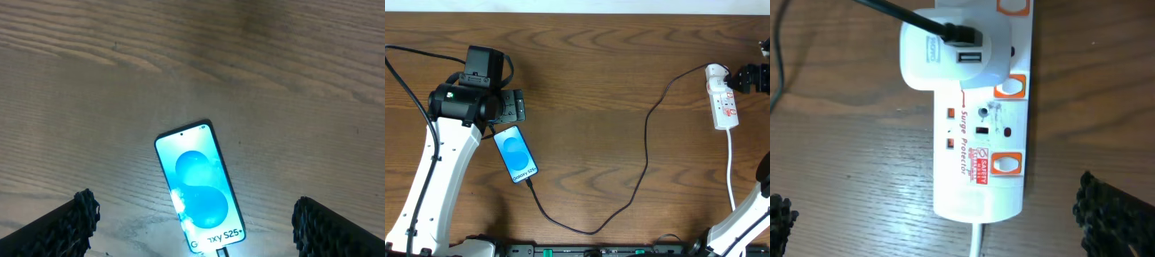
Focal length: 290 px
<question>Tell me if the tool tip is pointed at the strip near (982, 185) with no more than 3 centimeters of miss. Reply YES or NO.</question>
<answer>NO</answer>
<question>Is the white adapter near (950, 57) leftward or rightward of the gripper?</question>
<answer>Easy: right.</answer>
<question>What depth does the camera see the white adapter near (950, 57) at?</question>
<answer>Its depth is about 17.1 centimeters.</answer>
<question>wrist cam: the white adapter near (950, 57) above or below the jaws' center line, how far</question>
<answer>2.5 centimeters up.</answer>
